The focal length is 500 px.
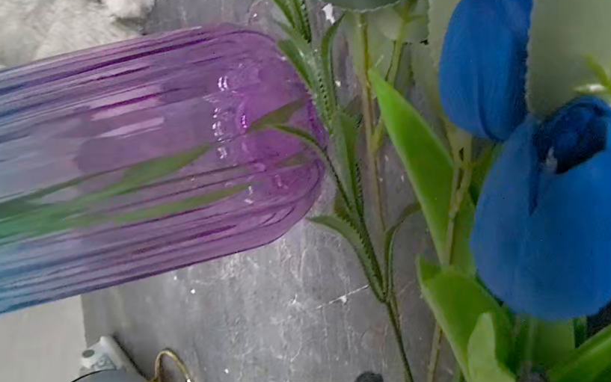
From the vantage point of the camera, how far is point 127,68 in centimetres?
22.3

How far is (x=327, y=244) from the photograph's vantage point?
0.922 feet

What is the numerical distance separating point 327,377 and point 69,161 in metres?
0.178

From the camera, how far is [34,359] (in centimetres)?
65.2

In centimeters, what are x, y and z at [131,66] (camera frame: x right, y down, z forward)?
(-6.5, -4.8, 22.5)

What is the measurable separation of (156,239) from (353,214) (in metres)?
0.078

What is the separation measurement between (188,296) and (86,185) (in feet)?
0.732

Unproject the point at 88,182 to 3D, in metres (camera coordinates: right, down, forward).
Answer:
(-0.074, -0.005, 0.213)

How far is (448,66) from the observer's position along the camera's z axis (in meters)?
0.130

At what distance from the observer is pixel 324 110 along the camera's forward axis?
9.42 inches

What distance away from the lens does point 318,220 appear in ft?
0.894

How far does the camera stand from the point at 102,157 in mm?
216

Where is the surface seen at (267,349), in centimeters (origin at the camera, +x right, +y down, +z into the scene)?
(-1.8, 9.3, 35.5)

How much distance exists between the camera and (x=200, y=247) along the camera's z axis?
0.242 metres

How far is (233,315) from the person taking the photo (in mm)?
379

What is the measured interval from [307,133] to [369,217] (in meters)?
0.049
